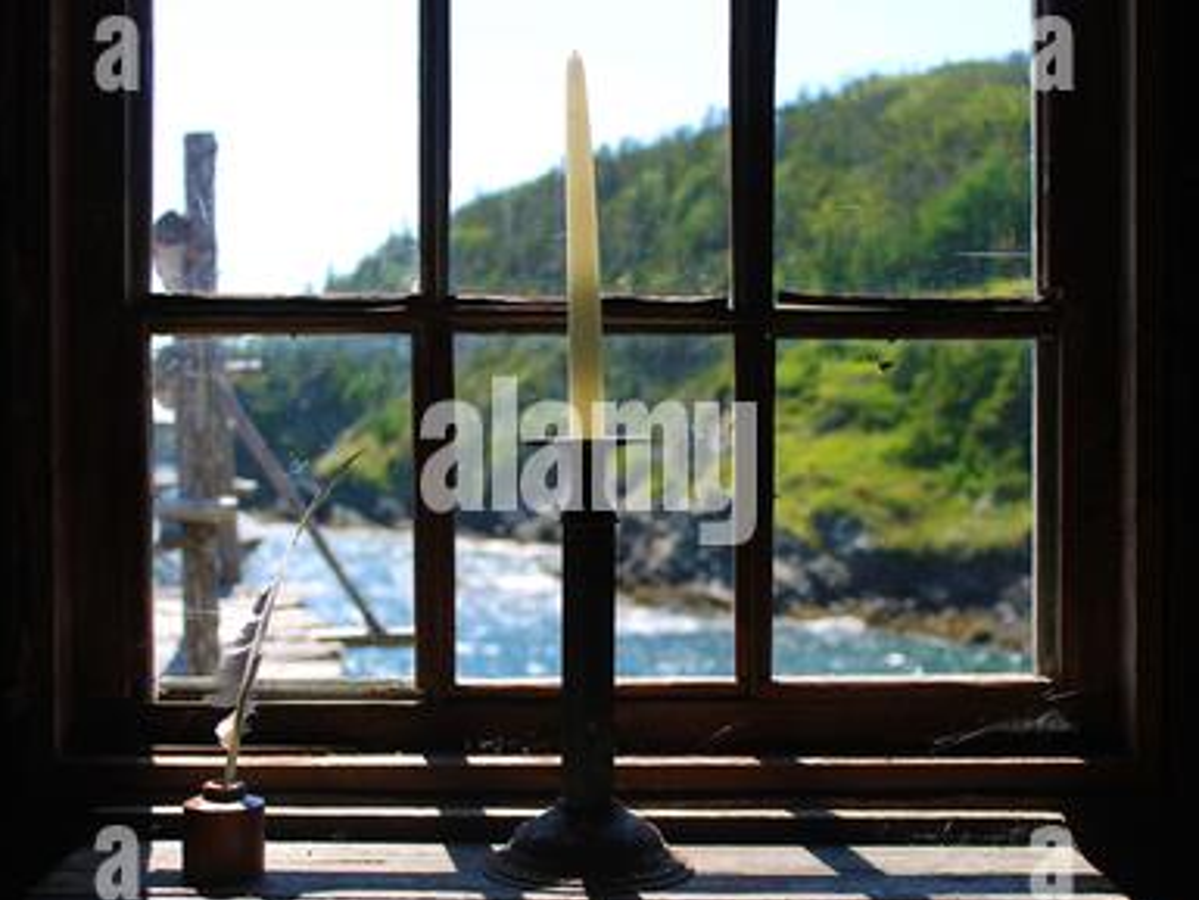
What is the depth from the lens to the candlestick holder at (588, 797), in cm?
130.0
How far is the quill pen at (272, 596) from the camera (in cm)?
142.3
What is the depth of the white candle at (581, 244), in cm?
126.6
